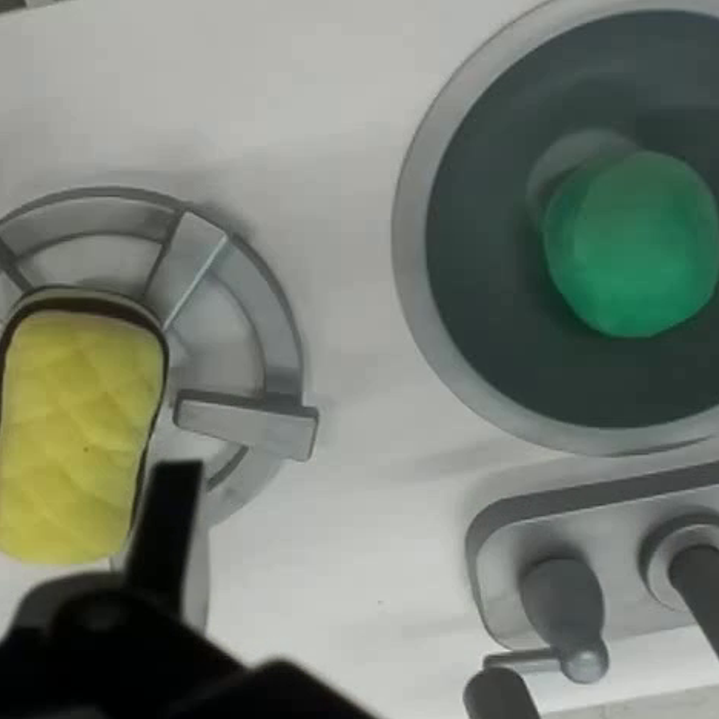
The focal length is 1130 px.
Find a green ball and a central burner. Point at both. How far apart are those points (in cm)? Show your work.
Green ball: at (633, 212), depth ≈ 36.3 cm
Central burner: at (114, 238), depth ≈ 37.1 cm
Difference in the image plane ≈ 16.9 cm
Depth difference = 37.1 − 36.3 = 0.8 cm
Straight-line distance = √(difference in the image plane² + depth difference²) = √(16.9² + 0.8²) = 16.9 cm
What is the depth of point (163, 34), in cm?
35.8
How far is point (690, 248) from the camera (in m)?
0.365
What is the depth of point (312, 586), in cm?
43.5
